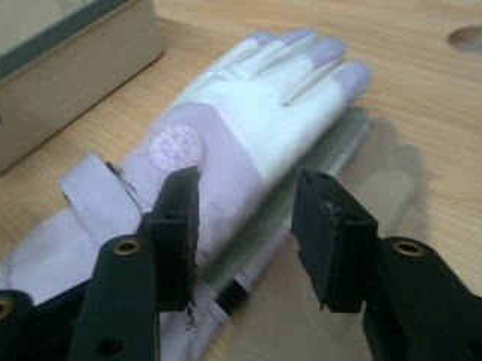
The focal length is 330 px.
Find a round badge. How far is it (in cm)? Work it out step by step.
Pixel: (176, 151)
Edge pixels: (151, 148), (202, 148)
Apparent size = 202 − 151 = 51 px
Actual size ≈ 2.7 cm
Distance from the camera = focal length × actual size ÷ apparent size = 330 × 2.7 ÷ 51 = 17.5 cm
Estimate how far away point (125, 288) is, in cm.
6.0
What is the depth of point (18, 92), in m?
0.274
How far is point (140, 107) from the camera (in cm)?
32.3
